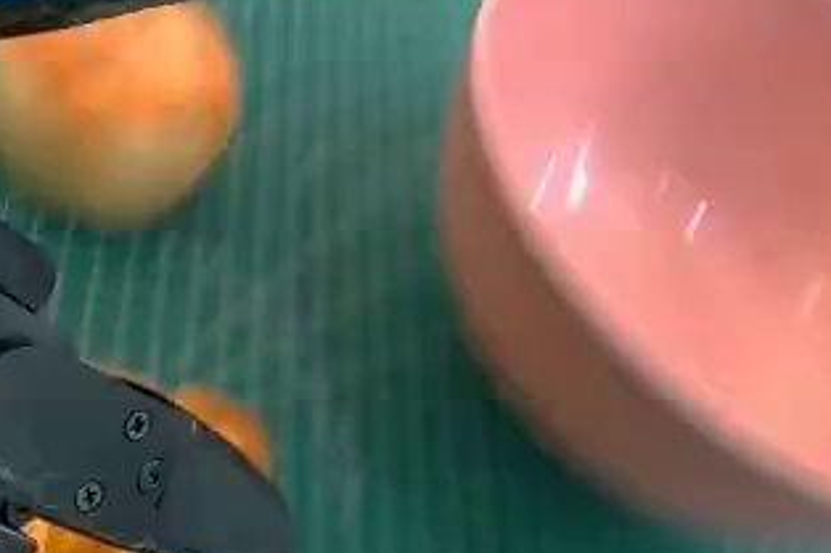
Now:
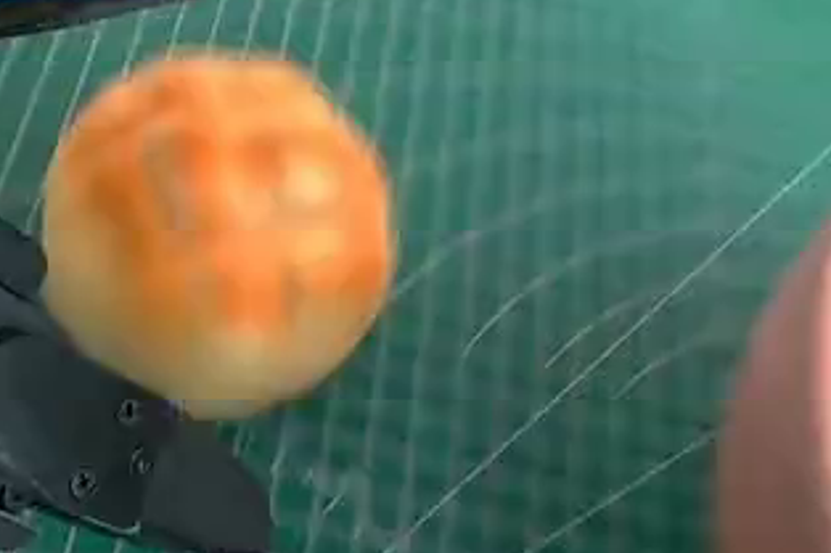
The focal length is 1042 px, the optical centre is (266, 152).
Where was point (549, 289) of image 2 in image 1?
[351, 153]
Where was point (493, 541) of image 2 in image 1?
[322, 309]
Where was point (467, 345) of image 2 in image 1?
[294, 187]
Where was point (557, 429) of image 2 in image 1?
[362, 240]
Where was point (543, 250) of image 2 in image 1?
[345, 128]
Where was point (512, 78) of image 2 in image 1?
[316, 18]
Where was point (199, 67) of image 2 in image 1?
out of view
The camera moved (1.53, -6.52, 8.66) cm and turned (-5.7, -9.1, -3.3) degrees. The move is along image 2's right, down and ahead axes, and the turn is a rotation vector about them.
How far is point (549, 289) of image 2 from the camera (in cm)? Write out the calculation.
In image 1: (351, 153)
Lens distortion: small
With the camera's turn undone = (351, 153) rotated by (5.7, 9.1, 3.3) degrees = (525, 57)
Parallax in y = 57 - 289 = -232 px
Pixels from centre = 57 - 152 = -95 px
Depth = (focal length · move down - pixels from centre · move ahead) / parallax = (1042 · (-6.52) - (-95) · 8.66) / (-232) = (-6793.84 - (-822.7)) / (-232) = -5971.14 / (-232) = 25.7 cm
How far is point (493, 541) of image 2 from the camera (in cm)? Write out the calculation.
In image 1: (322, 309)
Lens distortion: small
With the camera's turn undone = (322, 309) rotated by (5.7, 9.1, 3.3) degrees = (483, 214)
Parallax in y = 214 - 541 = -327 px
Pixels from centre = 214 - 152 = 62 px
Depth = (focal length · move down - pixels from centre · move ahead) / parallax = (1042 · (-6.52) - 62 · 8.66) / (-327) = (-6793.84 - 536.92) / (-327) = -7330.76 / (-327) = 22.4 cm
